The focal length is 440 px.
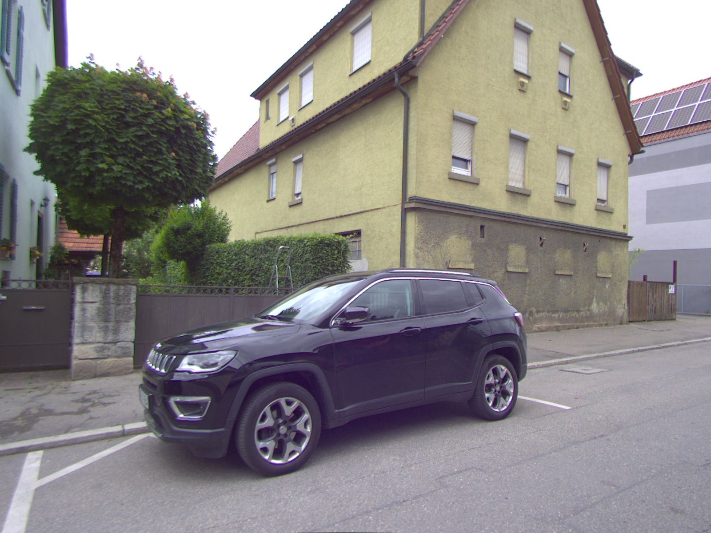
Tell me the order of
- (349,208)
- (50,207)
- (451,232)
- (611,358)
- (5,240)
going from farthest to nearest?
(50,207), (349,208), (451,232), (611,358), (5,240)

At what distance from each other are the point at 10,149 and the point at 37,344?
387 cm

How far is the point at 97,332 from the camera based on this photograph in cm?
640

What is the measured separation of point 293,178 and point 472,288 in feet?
35.5

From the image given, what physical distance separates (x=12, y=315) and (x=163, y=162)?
3230 mm

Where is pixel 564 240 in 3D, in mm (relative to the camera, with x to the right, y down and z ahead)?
(6212, -728, 13177)

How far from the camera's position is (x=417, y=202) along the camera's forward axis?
9.68 metres

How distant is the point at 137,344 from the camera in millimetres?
6997

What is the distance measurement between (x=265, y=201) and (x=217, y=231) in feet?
8.18

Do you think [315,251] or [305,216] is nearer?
[315,251]

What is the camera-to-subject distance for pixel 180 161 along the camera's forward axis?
7.68 meters

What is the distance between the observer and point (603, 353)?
9488 mm

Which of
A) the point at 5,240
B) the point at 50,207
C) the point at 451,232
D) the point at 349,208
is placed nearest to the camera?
the point at 5,240

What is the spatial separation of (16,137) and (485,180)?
10.4m

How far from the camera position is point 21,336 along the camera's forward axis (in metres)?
6.61

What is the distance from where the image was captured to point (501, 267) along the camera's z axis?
11512 millimetres

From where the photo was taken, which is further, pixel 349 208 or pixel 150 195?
pixel 349 208

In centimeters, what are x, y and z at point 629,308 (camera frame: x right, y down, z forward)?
(958, 140, 1545)

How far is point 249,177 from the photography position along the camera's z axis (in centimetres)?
1821

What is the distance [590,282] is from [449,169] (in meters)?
6.82

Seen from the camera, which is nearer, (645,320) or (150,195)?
(150,195)

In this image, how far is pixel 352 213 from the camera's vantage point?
11.6 m

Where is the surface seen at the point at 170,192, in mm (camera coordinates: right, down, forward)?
(-3306, -1279, 7758)
